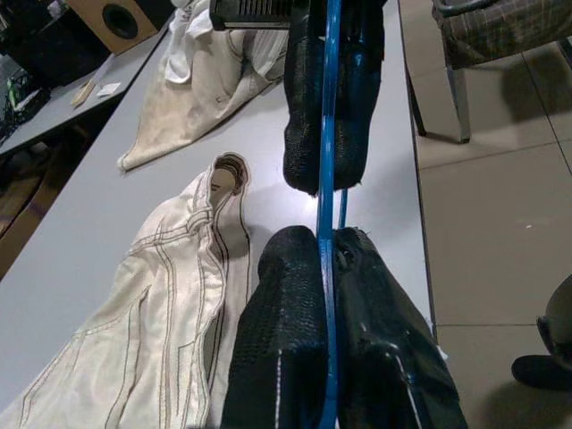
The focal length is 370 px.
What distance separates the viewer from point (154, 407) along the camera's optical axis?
0.29 metres

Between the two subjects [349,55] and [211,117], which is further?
[211,117]

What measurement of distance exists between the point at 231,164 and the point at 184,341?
17.1 cm

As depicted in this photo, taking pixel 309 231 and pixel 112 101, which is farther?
pixel 112 101

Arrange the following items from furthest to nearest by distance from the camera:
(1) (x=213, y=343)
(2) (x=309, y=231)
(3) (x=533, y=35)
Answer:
1. (3) (x=533, y=35)
2. (1) (x=213, y=343)
3. (2) (x=309, y=231)

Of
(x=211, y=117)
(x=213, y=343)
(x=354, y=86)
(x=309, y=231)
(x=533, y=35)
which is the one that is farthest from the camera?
(x=533, y=35)

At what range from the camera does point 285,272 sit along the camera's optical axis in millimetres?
70

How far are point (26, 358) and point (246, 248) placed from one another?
0.32 m

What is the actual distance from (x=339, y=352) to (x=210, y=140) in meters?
0.54

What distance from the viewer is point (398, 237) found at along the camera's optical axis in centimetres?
31.3

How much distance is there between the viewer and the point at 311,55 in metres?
0.12

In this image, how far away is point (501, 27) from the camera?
92.6cm

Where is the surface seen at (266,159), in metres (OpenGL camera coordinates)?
(-0.027, 0.069, -0.466)

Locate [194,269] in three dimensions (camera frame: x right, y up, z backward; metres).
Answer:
(-0.089, -0.054, -0.347)

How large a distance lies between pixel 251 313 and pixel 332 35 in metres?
0.08

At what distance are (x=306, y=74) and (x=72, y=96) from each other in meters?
1.27

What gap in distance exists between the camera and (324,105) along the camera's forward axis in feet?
0.34

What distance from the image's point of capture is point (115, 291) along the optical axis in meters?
0.39

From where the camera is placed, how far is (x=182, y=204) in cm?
37.1

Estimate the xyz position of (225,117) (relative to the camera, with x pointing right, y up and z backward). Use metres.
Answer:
(-0.098, 0.151, -0.572)

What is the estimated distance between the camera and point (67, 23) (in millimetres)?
1071

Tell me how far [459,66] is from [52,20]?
1206 mm

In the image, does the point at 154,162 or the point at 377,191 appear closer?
the point at 377,191
